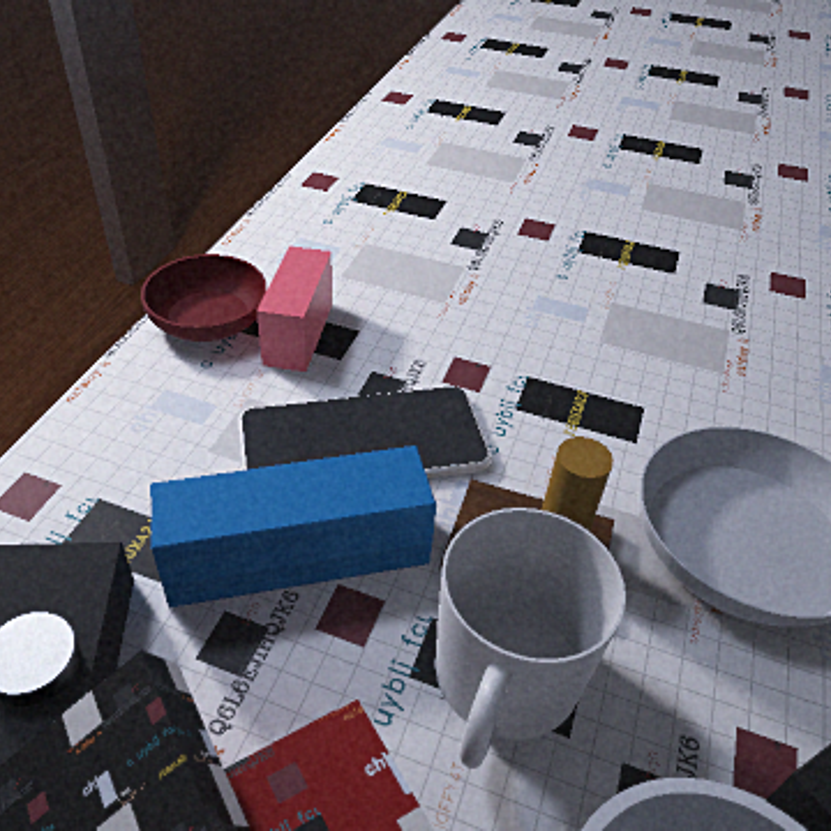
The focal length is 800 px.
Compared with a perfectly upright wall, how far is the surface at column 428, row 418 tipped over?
90°
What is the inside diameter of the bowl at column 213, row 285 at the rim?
8 cm
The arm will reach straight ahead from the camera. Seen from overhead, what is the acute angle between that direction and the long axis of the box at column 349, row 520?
72°
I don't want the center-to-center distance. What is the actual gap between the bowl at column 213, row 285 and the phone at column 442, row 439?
7 cm
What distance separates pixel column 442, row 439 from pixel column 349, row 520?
11 cm
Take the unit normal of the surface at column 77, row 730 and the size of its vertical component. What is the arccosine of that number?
29°
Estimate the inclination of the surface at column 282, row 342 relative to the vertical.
0°
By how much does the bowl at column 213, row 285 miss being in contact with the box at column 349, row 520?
15 cm
